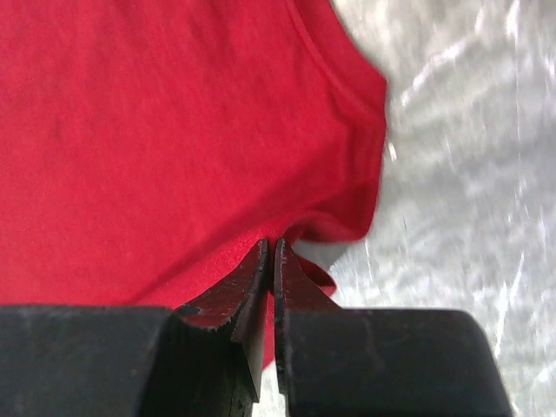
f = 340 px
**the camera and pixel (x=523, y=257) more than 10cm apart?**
Yes

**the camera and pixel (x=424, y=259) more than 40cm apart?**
No

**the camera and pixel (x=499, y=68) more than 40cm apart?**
No

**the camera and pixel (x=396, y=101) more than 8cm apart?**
Yes

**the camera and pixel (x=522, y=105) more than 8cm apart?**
Yes

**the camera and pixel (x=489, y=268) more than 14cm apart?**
Yes

